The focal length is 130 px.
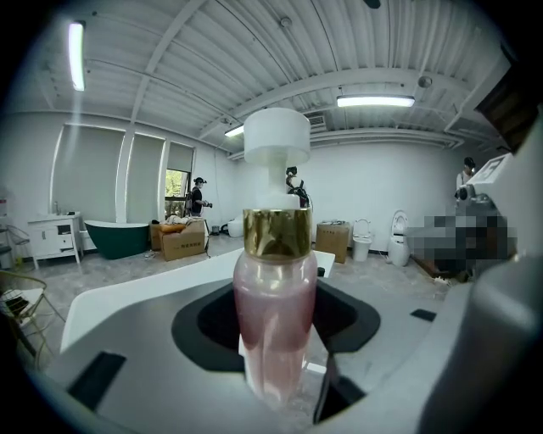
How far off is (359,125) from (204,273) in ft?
12.037

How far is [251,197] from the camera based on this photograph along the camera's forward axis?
151.91 inches

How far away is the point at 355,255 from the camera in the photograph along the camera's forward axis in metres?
2.083

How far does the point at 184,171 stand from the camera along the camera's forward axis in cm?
288.8

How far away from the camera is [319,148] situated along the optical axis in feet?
9.179

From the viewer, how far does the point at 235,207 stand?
4.216 m

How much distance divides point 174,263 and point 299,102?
345.9cm

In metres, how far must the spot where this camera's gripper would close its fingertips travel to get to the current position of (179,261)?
2.366

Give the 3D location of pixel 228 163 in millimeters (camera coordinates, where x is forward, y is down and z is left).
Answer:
(3833, -1700, 1459)

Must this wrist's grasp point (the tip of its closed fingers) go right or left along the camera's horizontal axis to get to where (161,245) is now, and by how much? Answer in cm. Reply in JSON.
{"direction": "left", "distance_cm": 189.4}

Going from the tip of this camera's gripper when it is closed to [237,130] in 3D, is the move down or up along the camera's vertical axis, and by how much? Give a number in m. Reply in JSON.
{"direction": "up", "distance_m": 1.845}

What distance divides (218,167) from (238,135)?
3.759 feet

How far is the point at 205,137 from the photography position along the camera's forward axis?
2.868 m

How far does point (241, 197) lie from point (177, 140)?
2448mm

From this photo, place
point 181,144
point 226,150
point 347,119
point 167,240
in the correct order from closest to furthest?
point 167,240
point 347,119
point 181,144
point 226,150

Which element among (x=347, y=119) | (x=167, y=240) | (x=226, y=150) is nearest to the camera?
(x=167, y=240)

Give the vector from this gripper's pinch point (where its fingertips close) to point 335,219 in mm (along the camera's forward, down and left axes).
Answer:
(2621, 24, -1385)

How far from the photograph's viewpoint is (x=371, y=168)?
2275 millimetres

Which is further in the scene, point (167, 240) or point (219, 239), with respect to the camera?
point (219, 239)

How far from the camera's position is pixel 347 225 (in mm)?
2322

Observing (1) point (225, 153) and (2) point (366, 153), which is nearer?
(2) point (366, 153)

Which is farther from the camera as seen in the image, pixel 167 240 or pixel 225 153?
pixel 225 153

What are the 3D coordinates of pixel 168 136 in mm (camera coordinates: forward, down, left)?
(2280, -1939, 2558)

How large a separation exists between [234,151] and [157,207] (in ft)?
8.936

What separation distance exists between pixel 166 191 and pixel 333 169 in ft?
13.344

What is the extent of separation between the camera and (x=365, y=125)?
7.082ft

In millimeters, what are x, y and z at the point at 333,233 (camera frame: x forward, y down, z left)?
(2067, 307, -1027)
